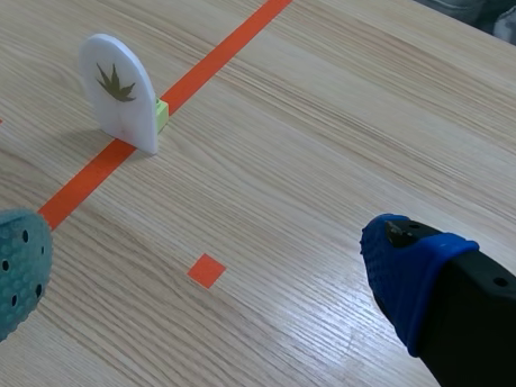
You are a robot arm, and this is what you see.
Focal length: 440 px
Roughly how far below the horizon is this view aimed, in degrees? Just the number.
57
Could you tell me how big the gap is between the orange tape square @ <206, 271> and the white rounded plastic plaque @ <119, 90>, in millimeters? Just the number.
93
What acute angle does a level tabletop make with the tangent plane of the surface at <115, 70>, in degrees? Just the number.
83
